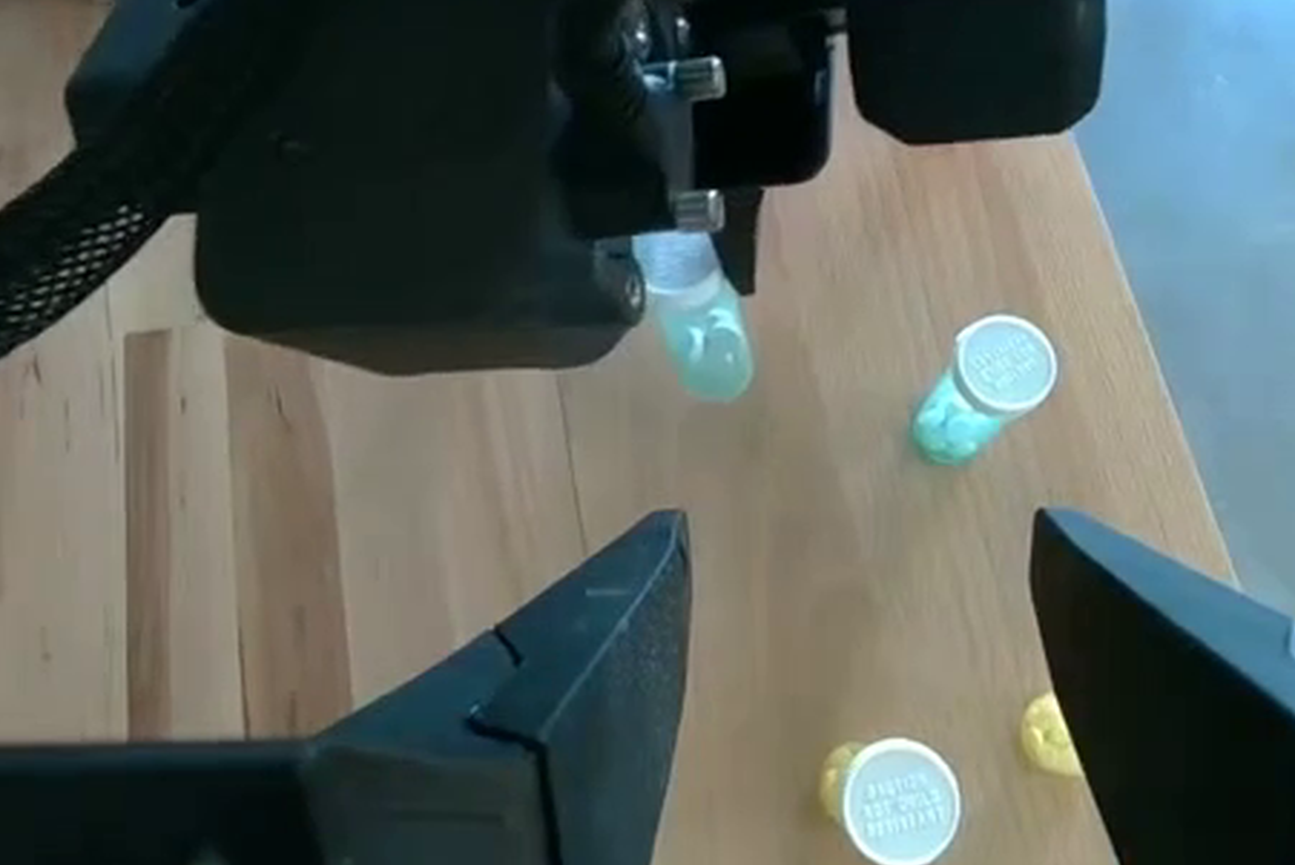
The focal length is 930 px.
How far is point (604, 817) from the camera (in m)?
0.070
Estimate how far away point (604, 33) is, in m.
0.112
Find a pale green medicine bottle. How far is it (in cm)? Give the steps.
Location: (994, 383)
Edges: (952, 362), (1011, 421)
Size in pixels = sqrt((1011 - 952)^2 + (421 - 362)^2) = 83 px
Actual size: about 2.1 cm
Distance from the camera = focal length * actual size / size in pixels = 930 * 2.1 / 83 = 23.5 cm
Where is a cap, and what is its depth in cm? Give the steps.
Location: (900, 797)
Edges: (842, 806), (960, 806)
Size in pixels = 960 - 842 = 118 px
Actual size: about 2.6 cm
Distance from the camera = focal length * actual size / size in pixels = 930 * 2.6 / 118 = 20.5 cm
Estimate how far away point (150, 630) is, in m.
0.389
